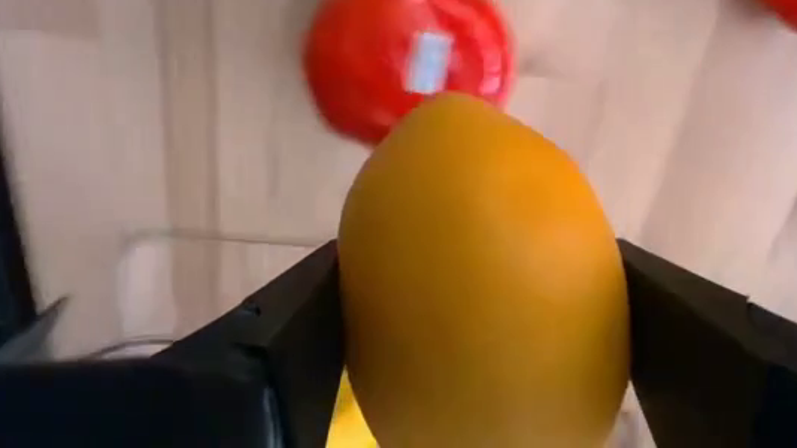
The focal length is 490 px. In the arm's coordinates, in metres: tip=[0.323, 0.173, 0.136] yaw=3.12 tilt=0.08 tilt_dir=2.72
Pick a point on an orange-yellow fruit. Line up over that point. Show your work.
Orange-yellow fruit: pixel (481, 269)
Spot straight below the gripper: (481, 264)
Error right in the image ≈ -0.005 m
Error up in the image ≈ 0.018 m
Image right, in the arm's axes = (cos(yaw), sin(yaw)) = (cos(3.12), sin(3.12)) = (-1.000, 0.022)
Image up, in the arm's axes = (-sin(yaw), cos(yaw)) = (-0.022, -1.000)
Move = error right * image right + error up * image up = -0.005 * (-1.000, 0.022) + 0.018 * (-0.022, -1.000) = (0.005, -0.018) m
New position = tip + move = (0.323, 0.173) + (0.005, -0.018) = (0.328, 0.155) m
Distance to move = sqrt(0.005^2 + (-0.018)^2) = 0.019 m
Lined up before moving (within 0.02 m)? 0.019 < 0.02, so yes
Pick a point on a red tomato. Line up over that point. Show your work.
Red tomato: pixel (406, 45)
Spot straight below the gripper: (481, 264)
Error right in the image ≈ -0.015 m
Error up in the image ≈ 0.039 m
Image right, in the arm's axes = (cos(yaw), sin(yaw)) = (cos(3.12), sin(3.12)) = (-1.000, 0.022)
Image up, in the arm's axes = (-sin(yaw), cos(yaw)) = (-0.022, -1.000)
Move = error right * image right + error up * image up = -0.015 * (-1.000, 0.022) + 0.039 * (-0.022, -1.000) = (0.014, -0.039) m
New position = tip + move = (0.323, 0.173) + (0.014, -0.039) = (0.337, 0.134) m
Distance to move = sqrt(0.014^2 + (-0.039)^2) = 0.041 m
Lined up before moving (within 0.02 m)? 0.041 >= 0.02, so no
